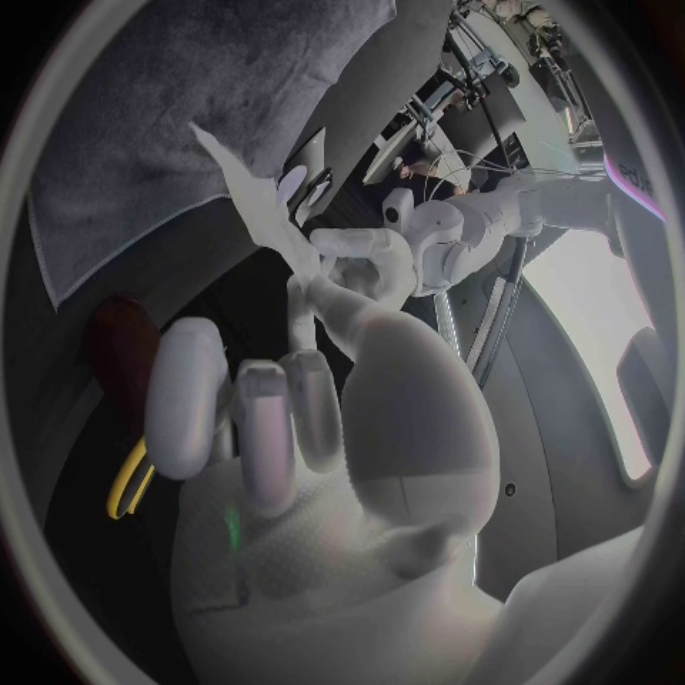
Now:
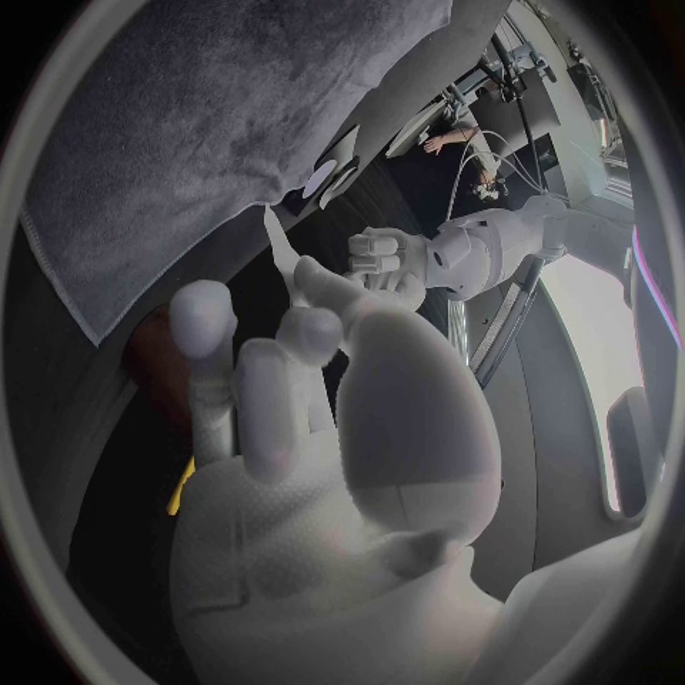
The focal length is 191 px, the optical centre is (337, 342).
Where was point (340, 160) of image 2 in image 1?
[311, 168]
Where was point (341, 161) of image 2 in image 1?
[312, 170]
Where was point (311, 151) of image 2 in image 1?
[277, 149]
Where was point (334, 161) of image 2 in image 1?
[305, 168]
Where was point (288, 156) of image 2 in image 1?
[253, 148]
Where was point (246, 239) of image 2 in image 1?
[216, 240]
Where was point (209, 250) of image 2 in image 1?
[175, 240]
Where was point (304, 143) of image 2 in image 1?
[268, 136]
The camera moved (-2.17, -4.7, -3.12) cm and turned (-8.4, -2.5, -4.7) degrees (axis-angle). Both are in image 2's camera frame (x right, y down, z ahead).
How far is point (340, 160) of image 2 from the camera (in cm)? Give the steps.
In image 1: (311, 168)
Lens distortion: too large to triangulate
Estimated depth ≈ 32.6 cm
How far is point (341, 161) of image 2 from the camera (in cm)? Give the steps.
In image 1: (312, 170)
Lens distortion: too large to triangulate
Estimated depth ≈ 33.8 cm
